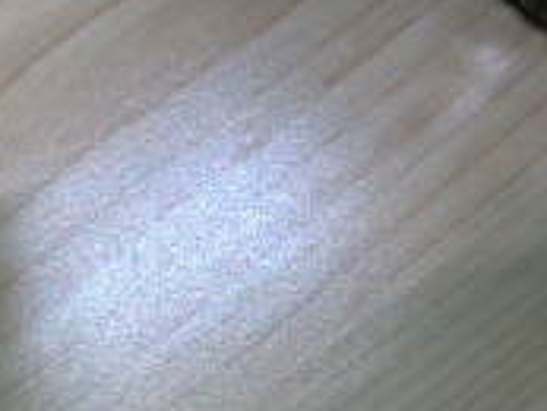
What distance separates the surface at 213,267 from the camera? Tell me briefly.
Depth: 9.9 cm.
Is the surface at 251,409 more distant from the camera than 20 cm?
No.
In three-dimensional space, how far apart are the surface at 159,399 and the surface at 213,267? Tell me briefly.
roughly 1.9 cm
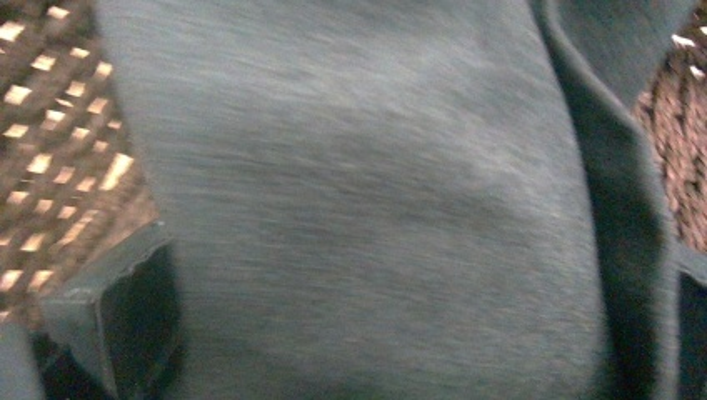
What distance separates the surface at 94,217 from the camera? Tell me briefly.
Depth: 13.9 cm.
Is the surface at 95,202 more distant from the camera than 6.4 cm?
Yes.
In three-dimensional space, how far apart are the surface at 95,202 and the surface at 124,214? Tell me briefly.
roughly 1.2 cm
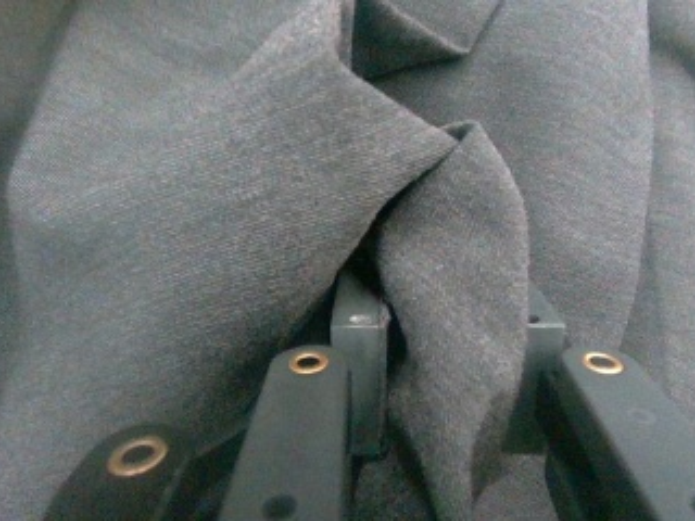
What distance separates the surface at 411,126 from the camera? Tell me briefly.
Depth: 8.5 cm.
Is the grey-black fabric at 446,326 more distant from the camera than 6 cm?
Yes.
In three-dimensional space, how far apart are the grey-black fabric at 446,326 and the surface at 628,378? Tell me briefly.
roughly 2.8 cm
